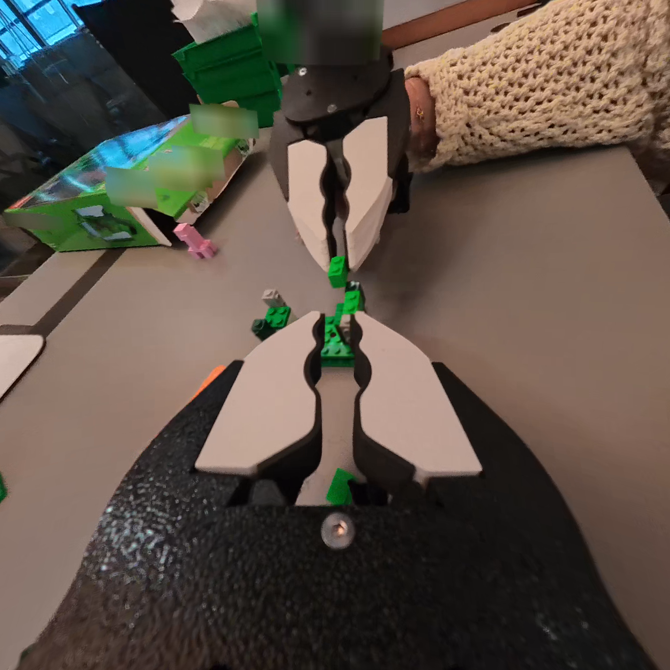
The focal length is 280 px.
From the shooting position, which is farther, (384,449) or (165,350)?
(165,350)

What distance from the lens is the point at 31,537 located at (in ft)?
0.61

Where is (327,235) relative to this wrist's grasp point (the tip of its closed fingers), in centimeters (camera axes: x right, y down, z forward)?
(-0.5, -4.9, 2.0)

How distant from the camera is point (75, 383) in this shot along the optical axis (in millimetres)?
264

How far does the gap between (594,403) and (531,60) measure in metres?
0.25

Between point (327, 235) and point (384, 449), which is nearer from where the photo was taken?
point (384, 449)

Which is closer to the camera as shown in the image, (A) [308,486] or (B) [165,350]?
(A) [308,486]

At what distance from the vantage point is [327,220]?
17.2 cm

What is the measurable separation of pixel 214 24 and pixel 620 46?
50.9 centimetres

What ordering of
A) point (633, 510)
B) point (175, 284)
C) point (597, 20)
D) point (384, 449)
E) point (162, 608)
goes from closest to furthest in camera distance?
point (162, 608), point (384, 449), point (633, 510), point (597, 20), point (175, 284)

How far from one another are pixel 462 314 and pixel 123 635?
0.643 ft

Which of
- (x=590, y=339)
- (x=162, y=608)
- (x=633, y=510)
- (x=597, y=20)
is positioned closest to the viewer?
(x=162, y=608)

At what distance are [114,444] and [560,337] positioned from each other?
0.31 m

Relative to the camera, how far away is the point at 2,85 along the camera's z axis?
9.257 ft

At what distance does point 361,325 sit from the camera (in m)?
0.12

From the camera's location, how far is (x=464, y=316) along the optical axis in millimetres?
186

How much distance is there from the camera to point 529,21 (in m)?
0.21

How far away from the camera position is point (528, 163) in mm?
255

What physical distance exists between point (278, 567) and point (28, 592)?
239 mm

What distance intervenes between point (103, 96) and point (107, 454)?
166.81 inches

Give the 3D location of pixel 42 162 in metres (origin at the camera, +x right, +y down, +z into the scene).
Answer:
(-2.894, -1.703, 2.781)

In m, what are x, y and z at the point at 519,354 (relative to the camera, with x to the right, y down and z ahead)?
(0.106, 0.011, 0.162)

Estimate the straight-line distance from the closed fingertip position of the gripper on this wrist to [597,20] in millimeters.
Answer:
283

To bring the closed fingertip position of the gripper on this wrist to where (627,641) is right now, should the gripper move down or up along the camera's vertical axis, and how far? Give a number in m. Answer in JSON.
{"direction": "down", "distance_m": 0.054}

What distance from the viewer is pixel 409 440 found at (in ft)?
0.23

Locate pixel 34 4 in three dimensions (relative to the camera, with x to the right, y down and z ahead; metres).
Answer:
(-3.314, -3.645, 3.102)

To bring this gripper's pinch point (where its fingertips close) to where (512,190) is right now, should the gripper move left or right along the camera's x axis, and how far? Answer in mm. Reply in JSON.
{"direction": "right", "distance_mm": 151}
